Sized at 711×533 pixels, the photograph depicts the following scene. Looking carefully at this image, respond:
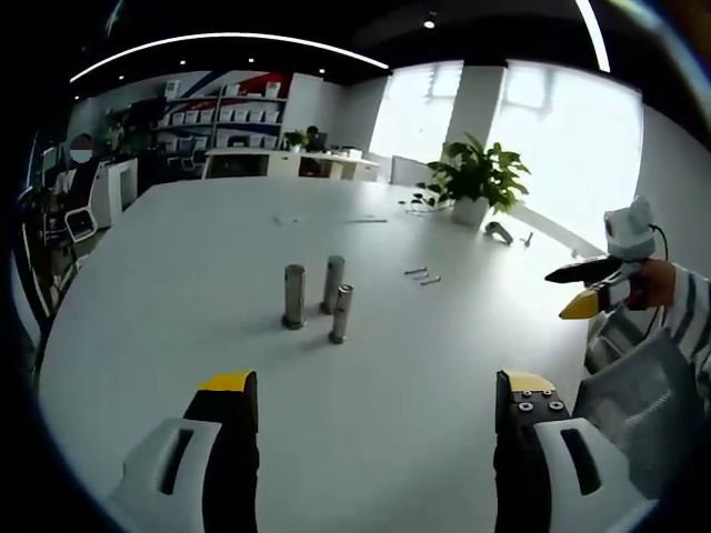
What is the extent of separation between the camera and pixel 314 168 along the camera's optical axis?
3.503 meters

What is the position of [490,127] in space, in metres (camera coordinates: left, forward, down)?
(-1.365, 2.100, -1.675)

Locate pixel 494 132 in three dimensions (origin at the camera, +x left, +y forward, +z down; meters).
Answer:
(-1.433, 2.135, -1.629)

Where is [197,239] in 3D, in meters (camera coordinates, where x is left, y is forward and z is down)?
(0.313, 0.333, -0.058)

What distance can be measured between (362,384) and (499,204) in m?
0.892

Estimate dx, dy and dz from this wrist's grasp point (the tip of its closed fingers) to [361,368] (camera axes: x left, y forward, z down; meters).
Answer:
(0.014, 0.093, 0.032)

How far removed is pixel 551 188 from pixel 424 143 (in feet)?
6.485

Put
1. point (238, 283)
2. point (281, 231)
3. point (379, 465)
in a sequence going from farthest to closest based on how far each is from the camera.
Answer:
point (281, 231) → point (238, 283) → point (379, 465)

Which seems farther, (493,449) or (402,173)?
(402,173)

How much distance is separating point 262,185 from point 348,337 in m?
0.721

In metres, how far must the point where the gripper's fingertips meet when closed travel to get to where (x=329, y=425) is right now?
0.077

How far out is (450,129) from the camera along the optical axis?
2.542m

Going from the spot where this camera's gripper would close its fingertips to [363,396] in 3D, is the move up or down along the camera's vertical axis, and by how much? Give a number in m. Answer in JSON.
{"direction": "down", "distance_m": 0.048}

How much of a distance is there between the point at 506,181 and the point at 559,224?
1.714 meters

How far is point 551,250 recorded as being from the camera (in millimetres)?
1014

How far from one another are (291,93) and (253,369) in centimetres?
563.6

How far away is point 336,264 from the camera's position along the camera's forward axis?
0.237 meters

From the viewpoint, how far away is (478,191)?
0.743 metres

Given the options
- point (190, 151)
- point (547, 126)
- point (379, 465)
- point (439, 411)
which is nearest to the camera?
point (379, 465)

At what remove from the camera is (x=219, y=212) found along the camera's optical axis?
45.7 cm

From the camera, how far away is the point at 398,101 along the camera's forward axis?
130.79 inches

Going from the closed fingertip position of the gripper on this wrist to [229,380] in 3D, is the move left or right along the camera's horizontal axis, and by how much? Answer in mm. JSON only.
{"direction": "left", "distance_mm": 67}

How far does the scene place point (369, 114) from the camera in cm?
392.8

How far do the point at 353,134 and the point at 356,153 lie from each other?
120.1 cm

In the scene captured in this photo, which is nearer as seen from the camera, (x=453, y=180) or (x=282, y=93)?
(x=453, y=180)

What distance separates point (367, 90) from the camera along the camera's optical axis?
3863 mm

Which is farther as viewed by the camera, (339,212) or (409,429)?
(339,212)
